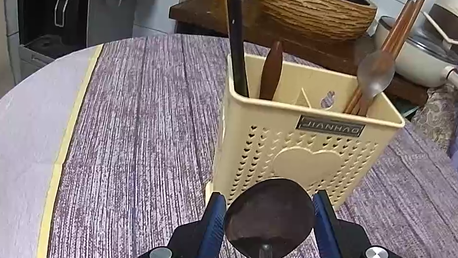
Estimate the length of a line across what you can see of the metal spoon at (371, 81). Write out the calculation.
Actual span ≈ 2.9 cm
Endpoints: (357, 70), (383, 91)
Span in pixels = √((383 - 357)² + (91 - 70)²) = 33 px
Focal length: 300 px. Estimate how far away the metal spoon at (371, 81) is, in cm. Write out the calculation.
Depth = focal length · actual span / span in pixels = 300 · 2.9 / 33 = 26.4 cm
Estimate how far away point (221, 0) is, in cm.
94.3
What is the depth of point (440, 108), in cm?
77.0
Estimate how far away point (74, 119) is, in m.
0.324
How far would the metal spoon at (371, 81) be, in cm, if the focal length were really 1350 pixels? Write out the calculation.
Depth = focal length · actual span / span in pixels = 1350 · 2.9 / 33 = 118.6 cm
